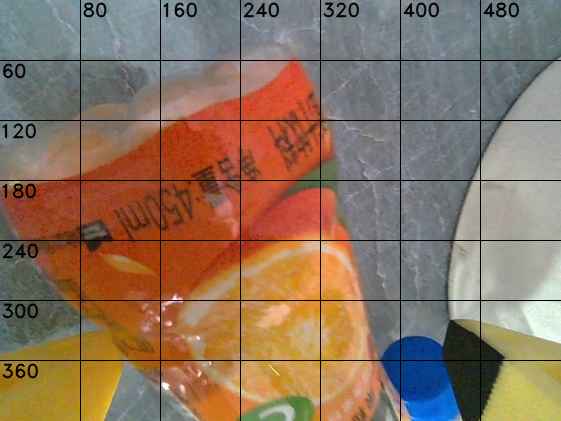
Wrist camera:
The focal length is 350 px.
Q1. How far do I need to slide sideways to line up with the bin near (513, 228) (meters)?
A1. Right 0.105 m

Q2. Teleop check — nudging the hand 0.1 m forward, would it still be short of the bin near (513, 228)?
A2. No

